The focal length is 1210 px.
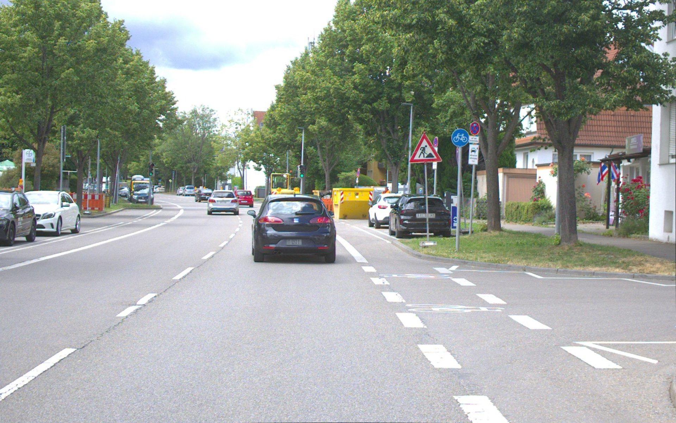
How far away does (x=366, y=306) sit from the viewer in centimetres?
1607

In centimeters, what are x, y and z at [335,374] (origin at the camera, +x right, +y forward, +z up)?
(-1, 1013, -139)

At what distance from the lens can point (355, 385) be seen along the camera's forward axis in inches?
374

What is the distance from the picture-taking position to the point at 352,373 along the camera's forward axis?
10.1 meters

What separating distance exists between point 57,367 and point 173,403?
1.98 m

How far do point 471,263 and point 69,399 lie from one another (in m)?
17.3

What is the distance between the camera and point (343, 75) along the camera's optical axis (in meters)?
63.0

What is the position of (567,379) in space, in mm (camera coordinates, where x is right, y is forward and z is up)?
(1918, 9985, -1418)

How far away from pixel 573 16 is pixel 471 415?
18.8m

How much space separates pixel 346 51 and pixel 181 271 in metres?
45.8

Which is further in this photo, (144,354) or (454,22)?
(454,22)

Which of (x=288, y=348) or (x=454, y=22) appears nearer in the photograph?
(x=288, y=348)

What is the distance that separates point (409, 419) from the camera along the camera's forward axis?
26.7 ft

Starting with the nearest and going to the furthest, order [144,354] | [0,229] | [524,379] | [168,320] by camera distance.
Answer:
[524,379] → [144,354] → [168,320] → [0,229]

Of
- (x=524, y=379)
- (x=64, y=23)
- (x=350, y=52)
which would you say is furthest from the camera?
(x=350, y=52)

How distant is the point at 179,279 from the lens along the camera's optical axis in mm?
20264

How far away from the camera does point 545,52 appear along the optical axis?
26641 mm

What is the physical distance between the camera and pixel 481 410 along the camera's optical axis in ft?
27.7

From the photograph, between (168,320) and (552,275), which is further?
(552,275)

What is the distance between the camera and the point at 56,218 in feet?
123

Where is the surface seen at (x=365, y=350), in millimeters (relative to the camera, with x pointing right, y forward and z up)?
(291, 11639, -1370)

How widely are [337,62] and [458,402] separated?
5529cm

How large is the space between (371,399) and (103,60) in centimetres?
4265
